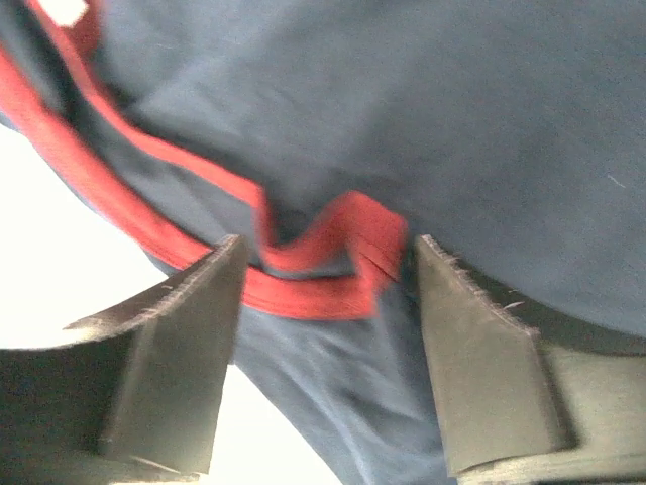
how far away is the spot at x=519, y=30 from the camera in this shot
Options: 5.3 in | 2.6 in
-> 5.3 in
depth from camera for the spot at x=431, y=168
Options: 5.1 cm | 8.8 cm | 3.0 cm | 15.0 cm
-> 15.0 cm
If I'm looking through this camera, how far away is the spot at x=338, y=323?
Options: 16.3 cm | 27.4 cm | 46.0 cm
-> 16.3 cm
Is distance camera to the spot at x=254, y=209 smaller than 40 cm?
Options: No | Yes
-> Yes
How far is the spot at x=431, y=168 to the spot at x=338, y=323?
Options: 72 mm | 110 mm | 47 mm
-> 72 mm
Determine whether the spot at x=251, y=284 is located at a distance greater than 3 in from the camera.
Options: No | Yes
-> Yes
